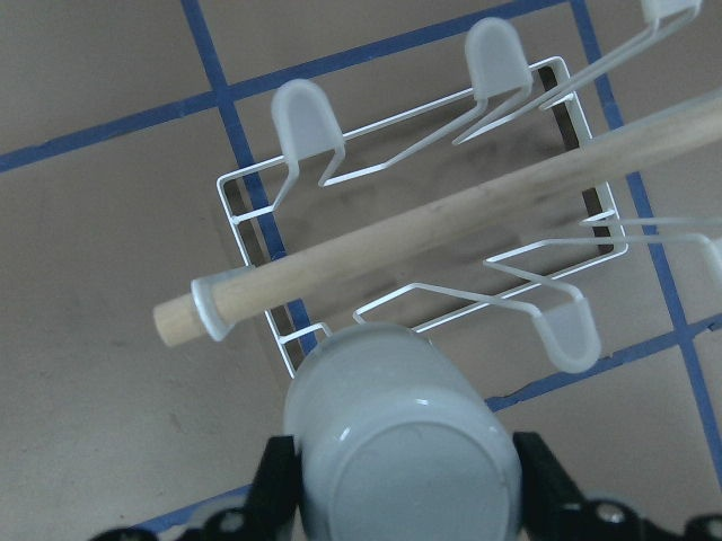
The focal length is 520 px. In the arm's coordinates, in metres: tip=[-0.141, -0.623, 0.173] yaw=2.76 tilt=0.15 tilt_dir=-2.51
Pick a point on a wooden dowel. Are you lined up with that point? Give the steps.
Wooden dowel: pixel (688, 126)
Going straight down, the gripper lands at: (402, 463)
Error right in the picture: about 0.091 m
Error up in the picture: about 0.102 m
Picture right, in the arm's axes = (cos(yaw), sin(yaw)) = (cos(2.76), sin(2.76)) = (-0.928, 0.372)
Picture up, in the arm's axes = (-sin(yaw), cos(yaw)) = (-0.372, -0.928)
Move = error right * picture right + error up * picture up = 0.091 * (-0.928, 0.372) + 0.102 * (-0.372, -0.928) = (-0.122, -0.061) m
New position = tip + move = (-0.141, -0.623) + (-0.122, -0.061) = (-0.263, -0.684) m
Distance to move = sqrt((-0.122)^2 + (-0.061)^2) = 0.136 m
Lined up (within 0.02 m)? 0.136 >= 0.02, so no
